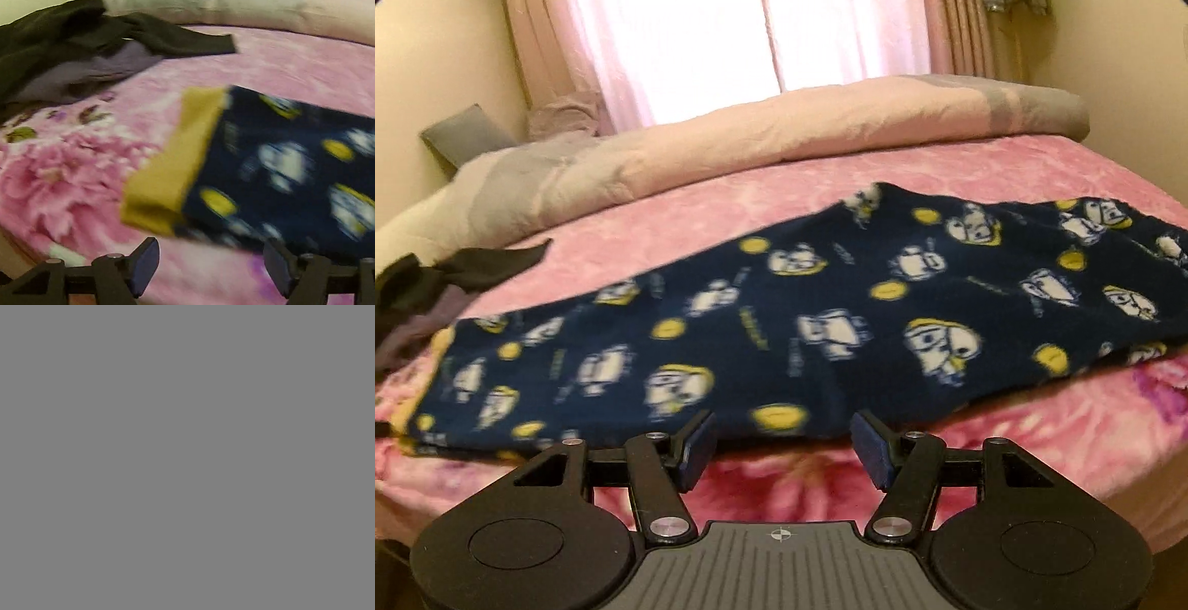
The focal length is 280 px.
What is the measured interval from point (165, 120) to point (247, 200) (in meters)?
0.197

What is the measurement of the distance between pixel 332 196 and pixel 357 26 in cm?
62.2

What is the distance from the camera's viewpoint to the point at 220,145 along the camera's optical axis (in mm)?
283

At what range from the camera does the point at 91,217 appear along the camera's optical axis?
280 millimetres

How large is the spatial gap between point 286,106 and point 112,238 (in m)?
0.246

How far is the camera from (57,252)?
0.256 m

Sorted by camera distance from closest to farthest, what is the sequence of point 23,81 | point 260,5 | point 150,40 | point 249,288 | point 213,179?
point 249,288 < point 213,179 < point 23,81 < point 150,40 < point 260,5

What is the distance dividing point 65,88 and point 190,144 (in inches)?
12.43

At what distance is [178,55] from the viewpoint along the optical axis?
0.599 meters

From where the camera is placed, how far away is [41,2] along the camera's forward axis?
84.5 centimetres

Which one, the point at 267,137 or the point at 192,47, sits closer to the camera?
the point at 267,137

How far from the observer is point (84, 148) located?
1.219 ft

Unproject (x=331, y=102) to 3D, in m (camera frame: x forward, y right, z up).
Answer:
(0.415, 0.233, 0.087)

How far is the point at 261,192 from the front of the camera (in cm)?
24.8

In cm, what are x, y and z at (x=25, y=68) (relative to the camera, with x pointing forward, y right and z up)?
(45.3, -30.6, 16.3)

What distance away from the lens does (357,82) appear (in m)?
0.470

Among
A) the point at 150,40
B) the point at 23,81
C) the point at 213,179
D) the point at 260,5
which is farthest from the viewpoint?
the point at 260,5

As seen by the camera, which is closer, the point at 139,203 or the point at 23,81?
the point at 139,203

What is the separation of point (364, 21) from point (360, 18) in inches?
0.44

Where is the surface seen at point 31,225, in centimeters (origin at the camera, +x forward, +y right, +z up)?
(28.1, -18.2, -7.9)

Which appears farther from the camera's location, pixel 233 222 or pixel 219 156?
pixel 219 156

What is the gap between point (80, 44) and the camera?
473 mm

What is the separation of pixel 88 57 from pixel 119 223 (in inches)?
13.75
